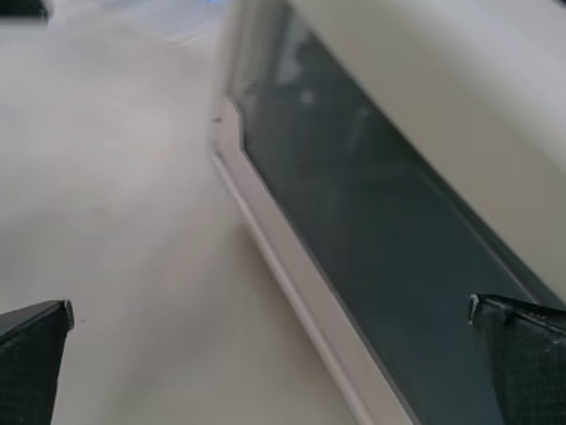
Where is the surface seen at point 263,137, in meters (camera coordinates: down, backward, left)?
(-0.027, -0.214, 0.007)

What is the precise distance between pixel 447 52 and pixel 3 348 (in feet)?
0.30

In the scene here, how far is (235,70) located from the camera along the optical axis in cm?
21.9

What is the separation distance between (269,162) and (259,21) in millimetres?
47

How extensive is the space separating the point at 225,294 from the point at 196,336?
0.075 feet

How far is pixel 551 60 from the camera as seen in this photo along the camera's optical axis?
0.337ft

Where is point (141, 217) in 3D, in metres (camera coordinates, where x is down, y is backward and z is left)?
(0.002, -0.256, 0.062)

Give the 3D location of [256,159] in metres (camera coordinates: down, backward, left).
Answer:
(-0.019, -0.222, 0.010)

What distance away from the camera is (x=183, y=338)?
0.21 metres

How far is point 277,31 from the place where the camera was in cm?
18.6

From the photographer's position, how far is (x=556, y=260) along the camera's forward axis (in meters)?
0.10

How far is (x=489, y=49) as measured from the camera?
0.354 feet

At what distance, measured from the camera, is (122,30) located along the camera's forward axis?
1.184ft

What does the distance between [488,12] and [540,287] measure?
5.1 centimetres

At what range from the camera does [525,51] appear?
0.10 meters

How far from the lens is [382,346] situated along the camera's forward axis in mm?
166

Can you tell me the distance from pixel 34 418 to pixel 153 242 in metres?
0.17
